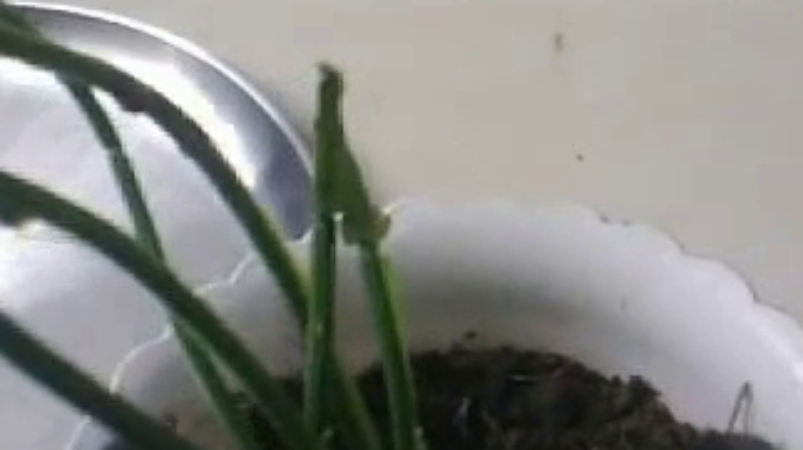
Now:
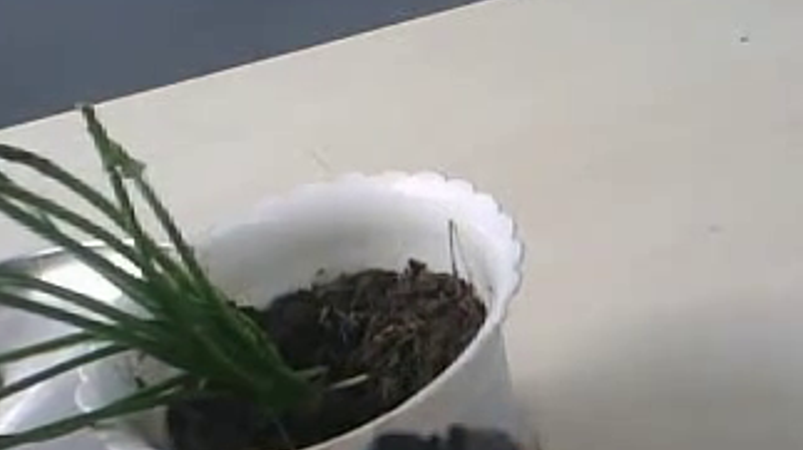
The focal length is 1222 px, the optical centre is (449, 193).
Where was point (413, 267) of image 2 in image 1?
[637, 388]
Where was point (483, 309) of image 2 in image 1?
out of view
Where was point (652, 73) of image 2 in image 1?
out of view
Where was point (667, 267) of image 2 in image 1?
out of view
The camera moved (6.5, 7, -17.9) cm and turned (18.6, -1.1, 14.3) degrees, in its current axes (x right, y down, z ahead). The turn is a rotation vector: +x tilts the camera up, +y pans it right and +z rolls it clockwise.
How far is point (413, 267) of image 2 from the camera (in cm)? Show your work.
Match in image 1: (637, 388)
Lens distortion: small
Corrected for the turn = (637, 388) rotated by (-18.6, 1.1, -14.3) degrees = (783, 766)
Parallax in y = 766 - 267 = 499 px
Pixels from centre = 766 - 193 = 573 px
Depth = (focal length · move down - pixels from centre · move ahead) / parallax = (1222 · 7 - 573 · (-17.9)) / 499 = (8554 - (-10256.7)) / 499 = 18810.7 / 499 = 37.7 cm
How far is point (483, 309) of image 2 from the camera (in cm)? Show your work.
Match in image 1: out of view, so can't triangulate
Estimated depth ≈ 34.7 cm
